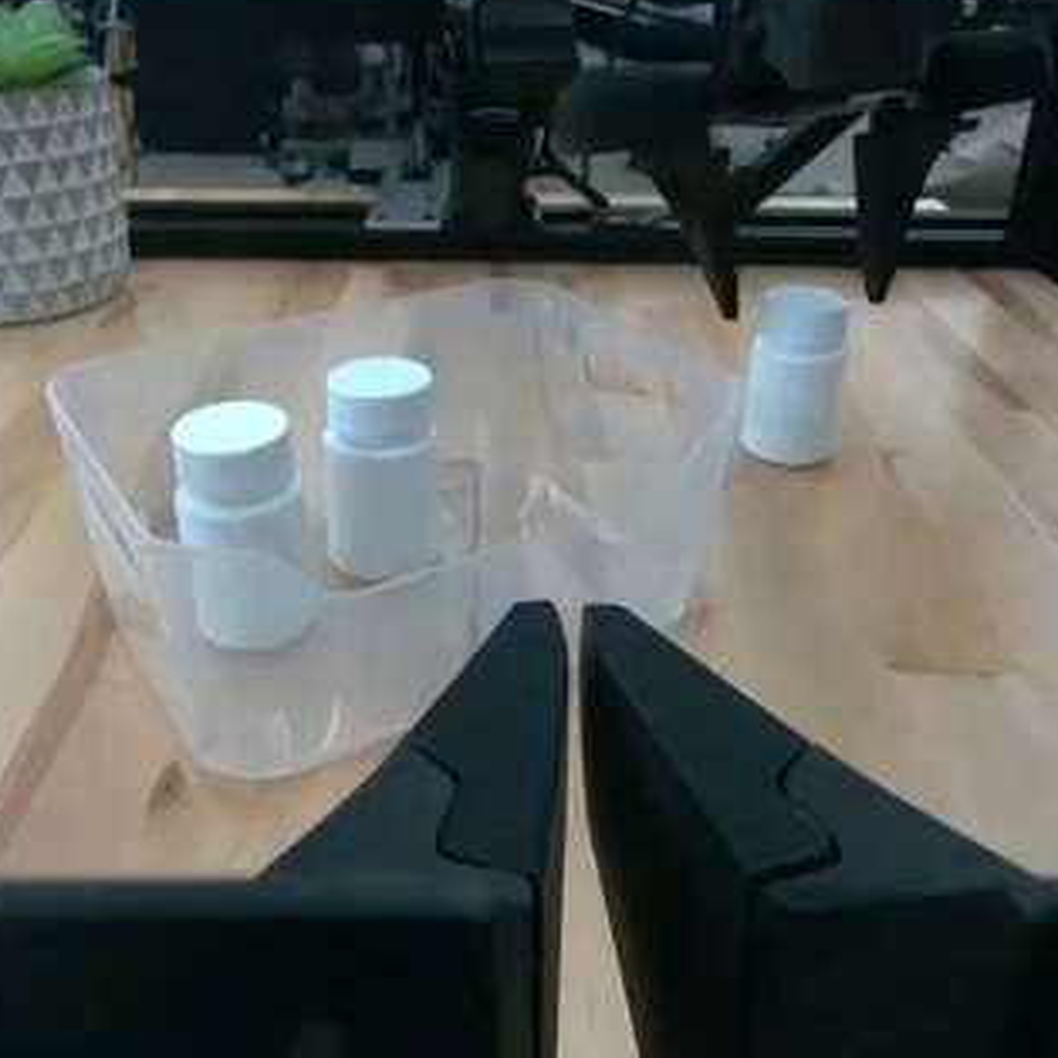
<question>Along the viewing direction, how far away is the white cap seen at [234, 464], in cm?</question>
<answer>Around 31.5 centimetres.</answer>
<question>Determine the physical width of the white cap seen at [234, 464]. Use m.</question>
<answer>Around 0.032 metres.</answer>
